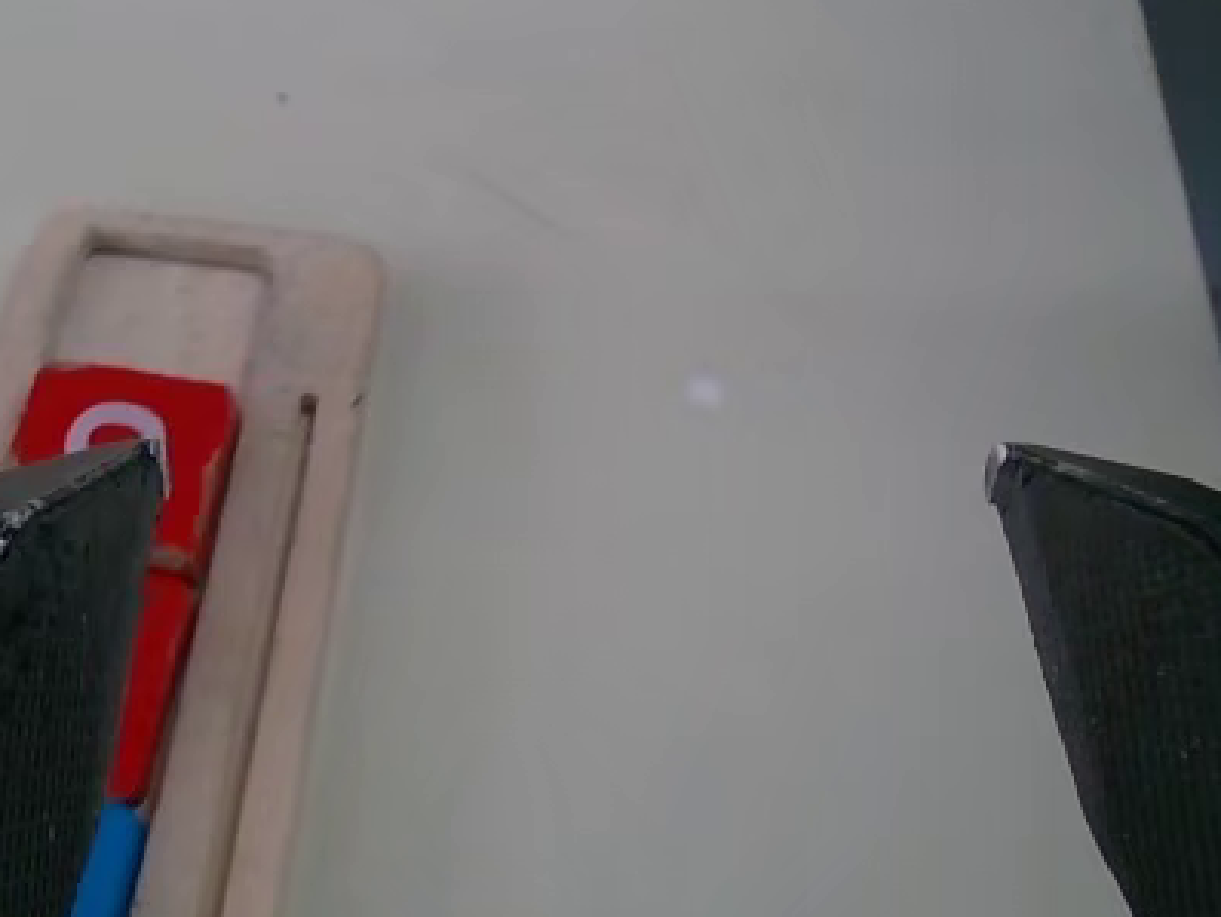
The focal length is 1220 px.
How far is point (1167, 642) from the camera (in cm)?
7.7
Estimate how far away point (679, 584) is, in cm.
18.7
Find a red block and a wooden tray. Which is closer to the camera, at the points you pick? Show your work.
Red block: pixel (167, 593), depth ≈ 17.0 cm
Wooden tray: pixel (262, 314), depth ≈ 20.2 cm
Compare the depths: 17.0 < 20.2
Answer: red block
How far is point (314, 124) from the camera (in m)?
0.226
